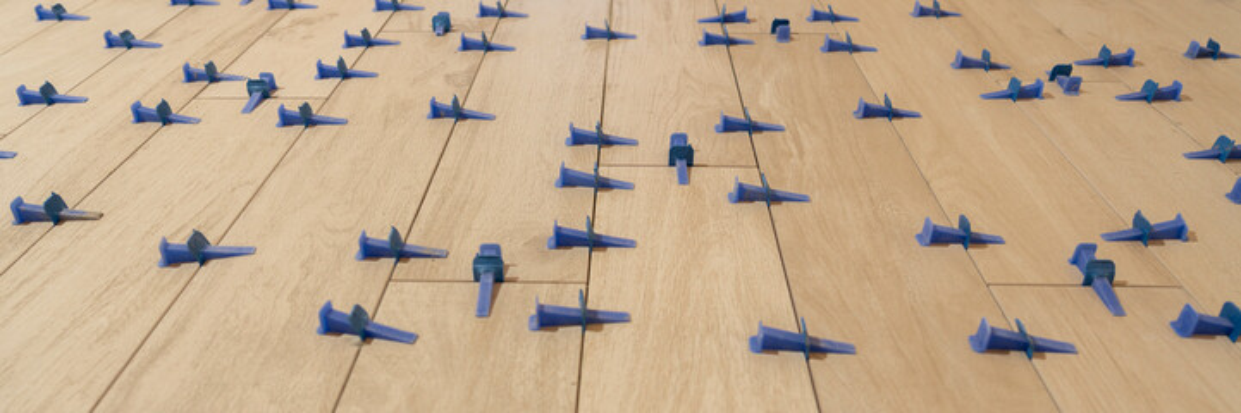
Which has more distance from the camera: pixel (296, 162) or pixel (4, 332)? Tell me briefly.
Pixel (296, 162) is deeper.
Which has more distance from the camera: pixel (623, 221) or pixel (742, 324)? Tell me briefly.
Pixel (623, 221) is deeper.
Find the distance between the blue plastic tile spacer seen at (796, 343) and the camera. No need to be exact. Tell me briefly.
Around 94 cm.
Distance between the blue plastic tile spacer seen at (796, 343) and pixel (296, 162) please
No need to be exact. Tell me briefly.
I'd say 64 cm.
